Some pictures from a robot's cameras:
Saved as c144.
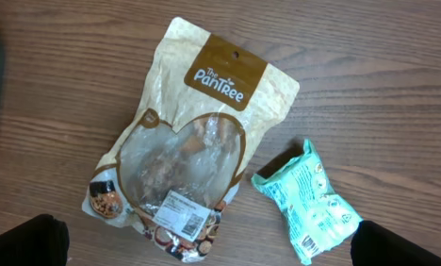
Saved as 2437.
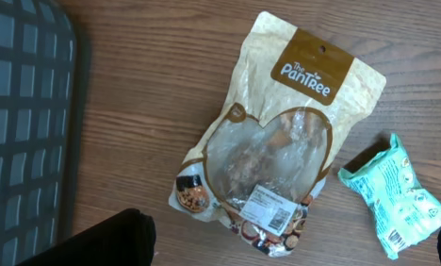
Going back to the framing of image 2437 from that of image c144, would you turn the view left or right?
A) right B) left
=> B)
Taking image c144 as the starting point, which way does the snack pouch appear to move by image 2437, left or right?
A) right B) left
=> A)
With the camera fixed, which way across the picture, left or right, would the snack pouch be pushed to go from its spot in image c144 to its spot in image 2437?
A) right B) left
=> A)
